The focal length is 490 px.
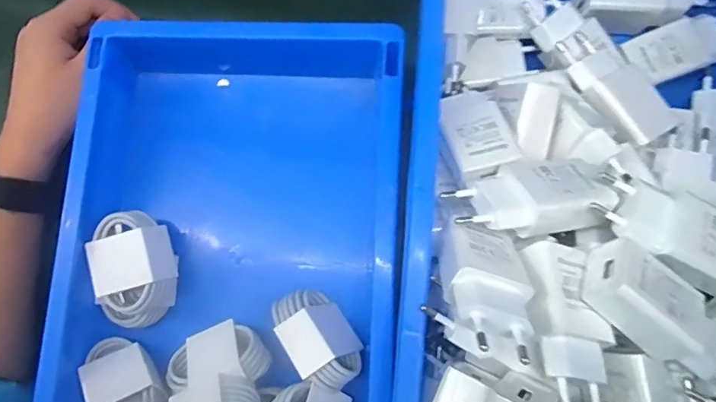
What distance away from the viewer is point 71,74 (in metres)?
0.317

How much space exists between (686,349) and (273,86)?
0.278m

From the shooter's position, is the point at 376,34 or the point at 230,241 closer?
the point at 376,34

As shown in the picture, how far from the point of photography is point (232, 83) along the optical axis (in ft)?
1.185

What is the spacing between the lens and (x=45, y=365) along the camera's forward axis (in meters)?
0.271

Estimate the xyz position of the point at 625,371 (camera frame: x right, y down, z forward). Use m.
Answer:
(0.129, 0.084, 0.265)

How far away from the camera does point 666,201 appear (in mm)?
266

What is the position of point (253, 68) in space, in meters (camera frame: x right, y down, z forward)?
(-0.082, -0.102, 0.365)

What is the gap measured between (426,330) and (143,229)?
0.183 metres

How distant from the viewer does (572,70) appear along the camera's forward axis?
33.4 centimetres

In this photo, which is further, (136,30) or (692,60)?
(692,60)

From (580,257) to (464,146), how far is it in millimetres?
82

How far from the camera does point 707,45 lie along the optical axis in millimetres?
362

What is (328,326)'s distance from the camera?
30.7 centimetres

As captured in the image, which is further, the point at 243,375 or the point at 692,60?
the point at 692,60

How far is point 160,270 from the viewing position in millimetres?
299

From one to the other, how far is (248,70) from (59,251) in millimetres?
188

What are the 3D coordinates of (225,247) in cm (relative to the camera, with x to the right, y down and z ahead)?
(-10.0, 3.5, 35.4)

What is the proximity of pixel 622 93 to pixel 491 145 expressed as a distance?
111 millimetres

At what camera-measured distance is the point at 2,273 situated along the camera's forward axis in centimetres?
30.1

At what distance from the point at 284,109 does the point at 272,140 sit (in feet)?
0.082
